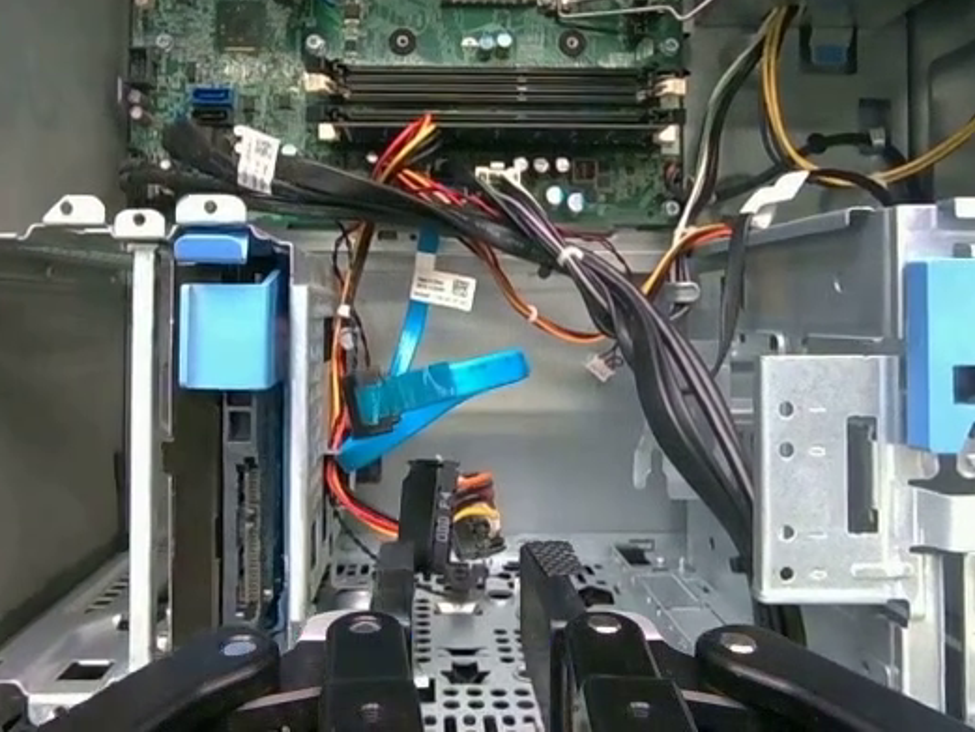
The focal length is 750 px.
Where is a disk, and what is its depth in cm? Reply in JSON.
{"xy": [229, 480], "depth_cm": 18.8}
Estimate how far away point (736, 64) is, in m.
0.320
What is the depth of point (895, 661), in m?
0.184
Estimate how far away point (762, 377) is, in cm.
18.1
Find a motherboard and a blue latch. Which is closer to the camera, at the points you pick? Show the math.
Motherboard: at (448, 4), depth ~ 32.8 cm
Blue latch: at (960, 356), depth ~ 17.2 cm
Compare the depths: 17.2 < 32.8
Closer: blue latch
